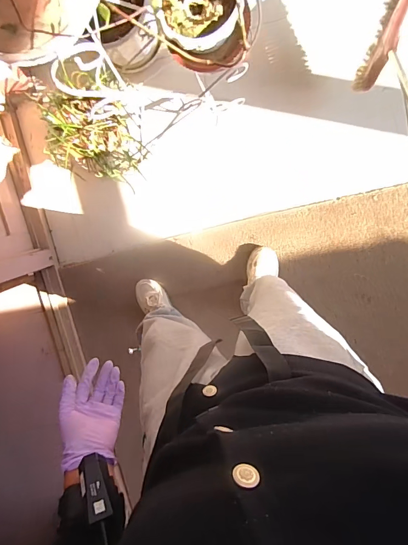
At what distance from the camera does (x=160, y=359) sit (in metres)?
0.724

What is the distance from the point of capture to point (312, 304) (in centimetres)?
130.8

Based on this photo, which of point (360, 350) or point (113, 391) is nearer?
point (113, 391)

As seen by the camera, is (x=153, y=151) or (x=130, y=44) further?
(x=153, y=151)

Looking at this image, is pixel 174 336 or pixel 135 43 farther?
pixel 135 43

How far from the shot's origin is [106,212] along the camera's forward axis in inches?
52.29

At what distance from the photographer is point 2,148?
127.3 cm

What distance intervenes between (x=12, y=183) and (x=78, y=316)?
1.897 ft

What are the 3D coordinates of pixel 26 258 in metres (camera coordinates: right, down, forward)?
(-0.688, -0.056, 1.312)

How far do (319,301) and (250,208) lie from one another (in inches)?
16.91

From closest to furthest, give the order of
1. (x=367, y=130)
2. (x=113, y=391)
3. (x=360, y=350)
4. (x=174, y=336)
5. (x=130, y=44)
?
(x=113, y=391), (x=174, y=336), (x=130, y=44), (x=367, y=130), (x=360, y=350)

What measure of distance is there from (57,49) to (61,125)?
0.550 meters

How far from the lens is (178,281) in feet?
4.580

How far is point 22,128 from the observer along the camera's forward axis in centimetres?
130.1

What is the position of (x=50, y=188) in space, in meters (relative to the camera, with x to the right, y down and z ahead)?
(-0.609, -0.332, 1.343)

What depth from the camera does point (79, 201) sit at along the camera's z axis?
132.5 cm

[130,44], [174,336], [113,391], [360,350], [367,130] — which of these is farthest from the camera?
[360,350]

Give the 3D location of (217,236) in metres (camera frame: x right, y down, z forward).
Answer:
(0.048, -0.133, 1.290)

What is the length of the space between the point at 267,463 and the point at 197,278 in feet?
3.753

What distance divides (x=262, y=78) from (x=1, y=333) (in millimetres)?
1696

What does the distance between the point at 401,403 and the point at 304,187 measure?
3.380 feet

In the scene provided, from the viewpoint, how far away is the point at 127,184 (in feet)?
4.236

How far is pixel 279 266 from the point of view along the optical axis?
4.225 feet
